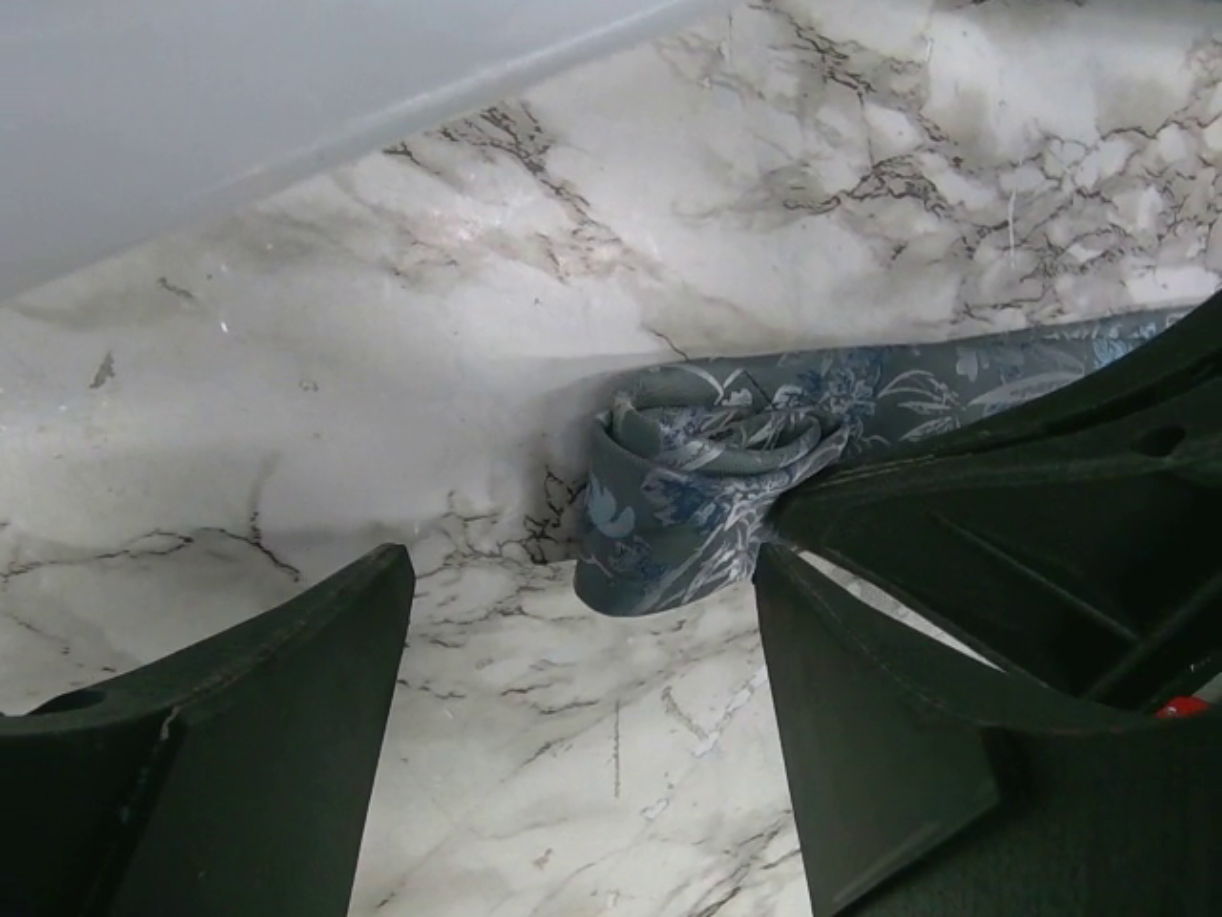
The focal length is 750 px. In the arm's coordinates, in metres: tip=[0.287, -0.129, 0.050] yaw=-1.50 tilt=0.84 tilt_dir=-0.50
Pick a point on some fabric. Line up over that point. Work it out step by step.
Fabric: at (701, 440)
Where the gripper would land: (509, 519)
Offset right in the image ≈ 0.033 m
Offset up in the image ≈ 0.021 m
Image right, in the arm's axes = (cos(yaw), sin(yaw)) = (cos(-1.50), sin(-1.50)) = (0.071, -0.997)
Image up, in the arm's axes = (-sin(yaw), cos(yaw)) = (0.997, 0.071)
Move = offset right × image right + offset up × image up = 0.033 × (0.071, -0.997) + 0.021 × (0.997, 0.071) = (0.023, -0.031) m
Goal = tip + move = (0.287, -0.129) + (0.023, -0.031) = (0.310, -0.160) m
Length of the move = √(0.023² + (-0.031)²) = 0.039 m
Already lined up (within 0.02 m)? 0.039 ≥ 0.02, so no
